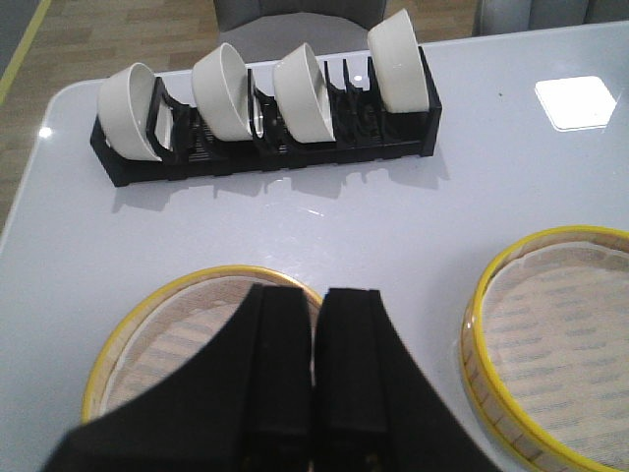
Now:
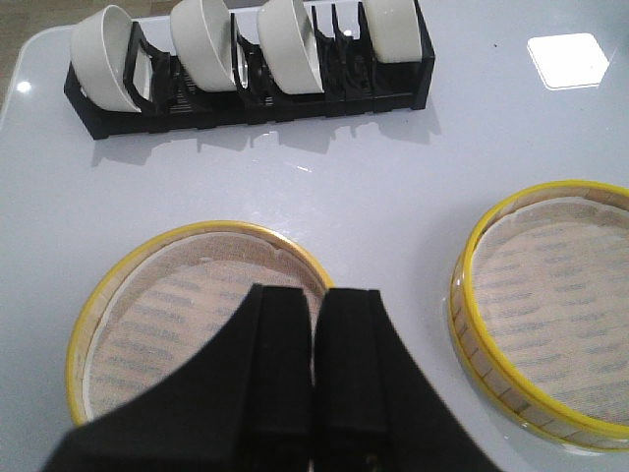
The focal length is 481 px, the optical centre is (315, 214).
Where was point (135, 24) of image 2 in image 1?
[158, 79]
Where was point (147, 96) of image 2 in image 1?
[168, 146]
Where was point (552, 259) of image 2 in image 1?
[562, 303]
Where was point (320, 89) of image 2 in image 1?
[332, 138]
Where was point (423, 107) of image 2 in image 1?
[431, 154]
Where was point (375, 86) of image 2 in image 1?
[385, 134]
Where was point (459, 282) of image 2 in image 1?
[469, 326]
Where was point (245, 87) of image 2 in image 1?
[260, 136]
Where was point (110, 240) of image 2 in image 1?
[128, 283]
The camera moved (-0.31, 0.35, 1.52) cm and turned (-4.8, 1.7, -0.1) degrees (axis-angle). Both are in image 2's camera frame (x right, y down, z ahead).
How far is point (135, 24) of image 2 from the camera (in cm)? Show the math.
Match in image 1: (158, 79)
Lens distortion: small
Without the rotation = (158, 79) rotated by (4.8, -1.7, 0.1) degrees = (138, 32)
Shift in y = 32 - 24 = 8 px, too small to triangulate
Depth ≈ 57.7 cm
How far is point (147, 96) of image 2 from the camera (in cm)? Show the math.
Match in image 1: (168, 146)
Lens distortion: small
Without the rotation = (168, 146) rotated by (4.8, -1.7, 0.1) degrees = (150, 103)
Shift in y = 103 - 96 = 7 px, too small to triangulate
Depth ≈ 57.2 cm
